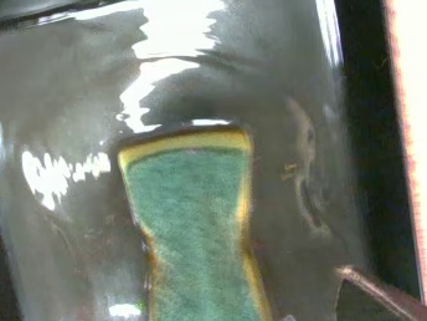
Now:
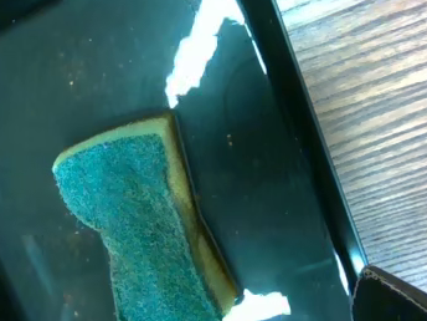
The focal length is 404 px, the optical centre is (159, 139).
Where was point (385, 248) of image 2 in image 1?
hidden
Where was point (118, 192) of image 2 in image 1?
[192, 200]
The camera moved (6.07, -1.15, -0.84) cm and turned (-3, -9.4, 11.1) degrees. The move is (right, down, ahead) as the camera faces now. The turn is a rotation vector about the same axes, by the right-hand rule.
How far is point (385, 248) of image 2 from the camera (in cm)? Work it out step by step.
Same point in image 1: hidden, so can't triangulate
Depth: about 18.2 cm
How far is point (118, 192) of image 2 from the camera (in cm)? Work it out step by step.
Same point in image 1: (192, 200)
Lens distortion: small
Without the rotation = (192, 200) rotated by (3, 9.4, -11.1) degrees = (269, 166)
Disparity in x = 269 - 118 = 151 px
Pixels from centre = 269 - 159 = 110 px
Depth = (focal length * move right - pixels from centre * move ahead) / disparity = (404 * 6.07 - 110 * (-0.84)) / 151 = (2452.28 - (-92.4)) / 151 = 2544.68 / 151 = 16.9 cm
